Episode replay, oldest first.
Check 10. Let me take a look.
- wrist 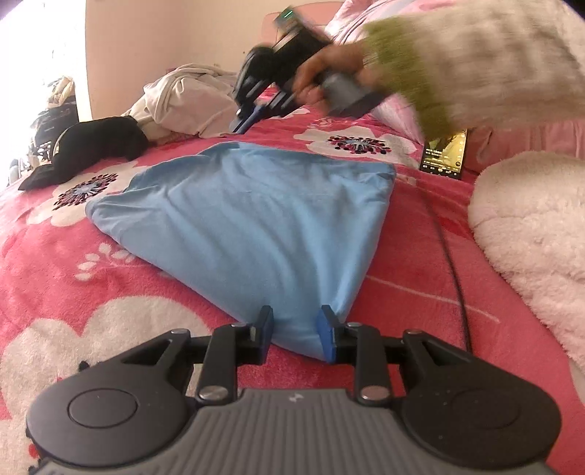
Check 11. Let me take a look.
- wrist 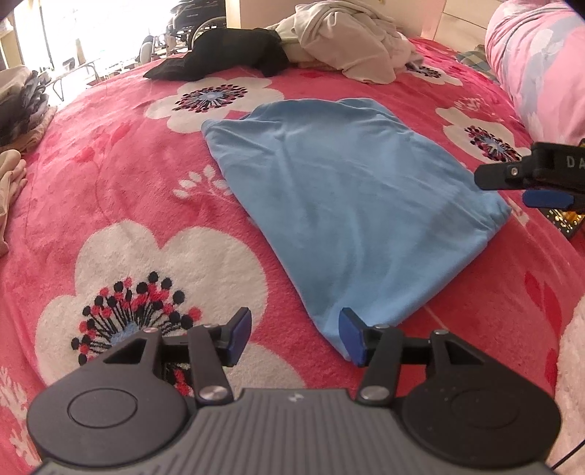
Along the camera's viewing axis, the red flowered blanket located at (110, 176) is 279 millimeters out.
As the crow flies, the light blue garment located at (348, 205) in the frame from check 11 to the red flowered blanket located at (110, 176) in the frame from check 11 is 285 millimeters.
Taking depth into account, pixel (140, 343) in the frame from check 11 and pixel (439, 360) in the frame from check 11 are 100 millimeters apart.
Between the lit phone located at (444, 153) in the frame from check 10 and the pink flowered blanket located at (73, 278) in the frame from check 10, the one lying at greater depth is the lit phone.
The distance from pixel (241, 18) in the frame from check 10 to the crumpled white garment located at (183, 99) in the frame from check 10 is 1407 millimeters.
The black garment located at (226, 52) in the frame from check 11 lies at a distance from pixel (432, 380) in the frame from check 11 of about 653 millimeters.
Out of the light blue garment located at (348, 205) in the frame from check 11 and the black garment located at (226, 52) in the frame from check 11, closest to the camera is the light blue garment.
